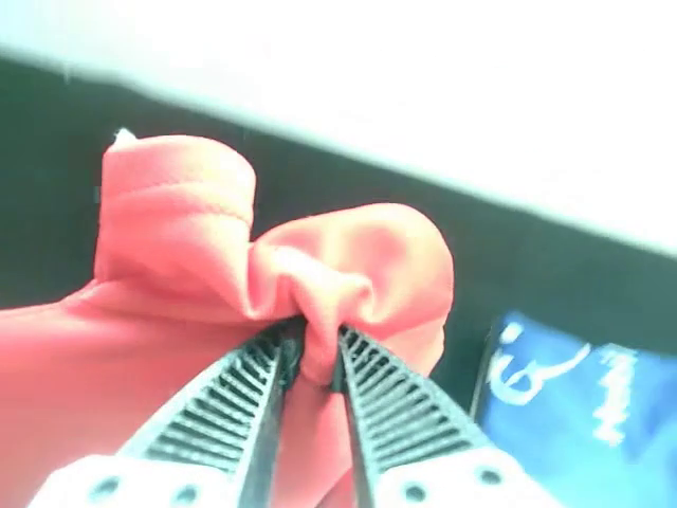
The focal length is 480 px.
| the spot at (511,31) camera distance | 41.8 centimeters |
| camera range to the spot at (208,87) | 46.8 centimeters |
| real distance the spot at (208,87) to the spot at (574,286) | 39.3 centimeters |
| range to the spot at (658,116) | 43.4 centimeters |
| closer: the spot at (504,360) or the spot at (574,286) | The spot at (504,360) |
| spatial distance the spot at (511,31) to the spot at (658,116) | 15.7 centimeters |
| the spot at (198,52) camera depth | 46.4 centimeters |
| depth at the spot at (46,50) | 44.0 centimeters |
